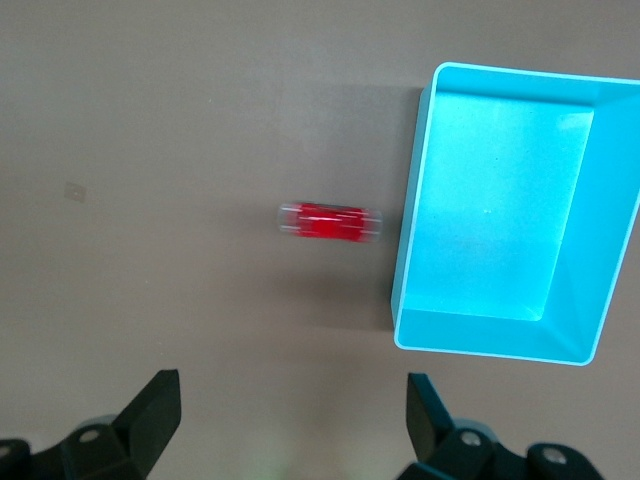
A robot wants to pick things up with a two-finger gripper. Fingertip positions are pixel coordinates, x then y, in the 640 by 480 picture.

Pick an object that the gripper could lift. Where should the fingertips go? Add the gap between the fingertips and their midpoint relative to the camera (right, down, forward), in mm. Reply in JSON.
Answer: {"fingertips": [[329, 241], [336, 200]], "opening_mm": 56, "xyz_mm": [14, -27, 516]}

